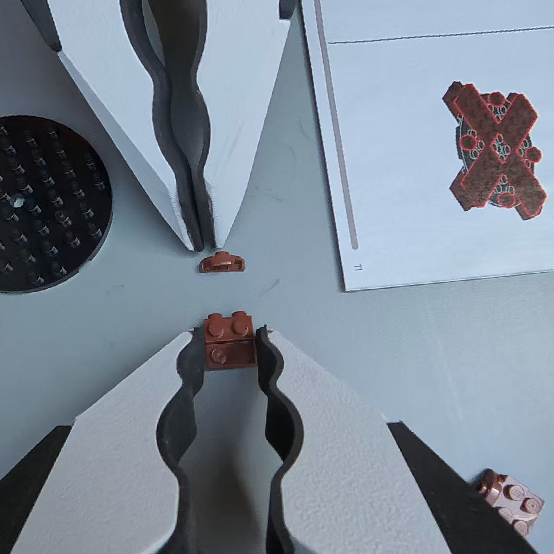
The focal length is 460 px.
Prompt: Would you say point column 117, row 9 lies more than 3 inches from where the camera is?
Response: yes

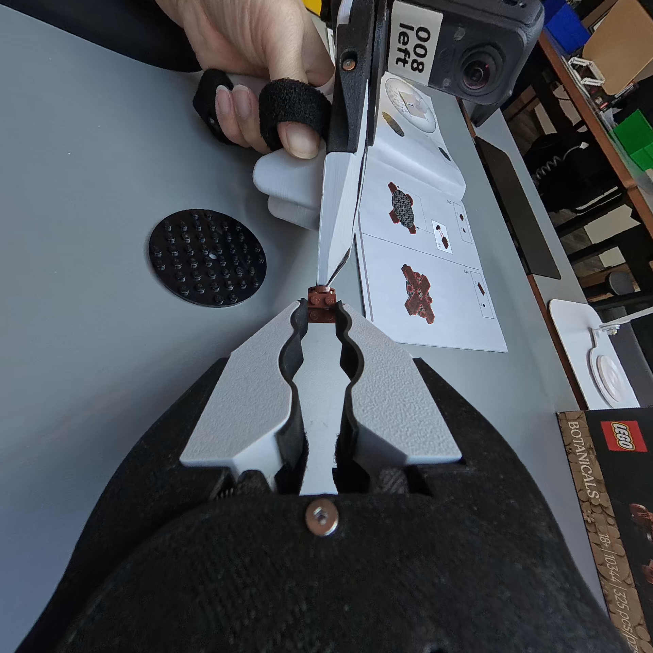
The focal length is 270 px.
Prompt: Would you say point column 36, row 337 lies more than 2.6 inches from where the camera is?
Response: yes

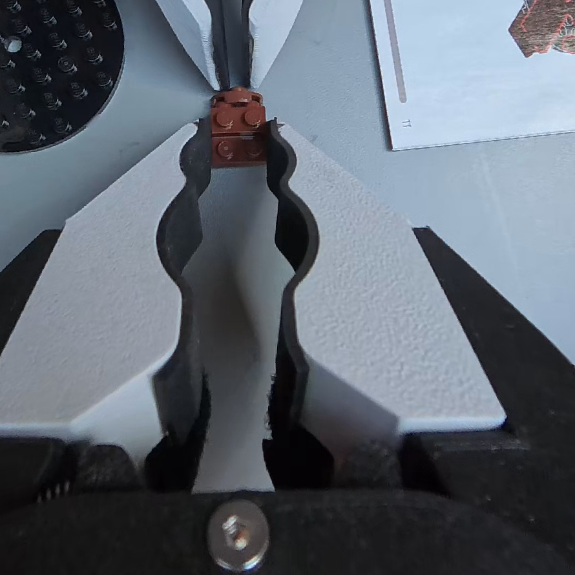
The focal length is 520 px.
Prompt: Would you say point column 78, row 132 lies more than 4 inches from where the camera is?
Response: yes

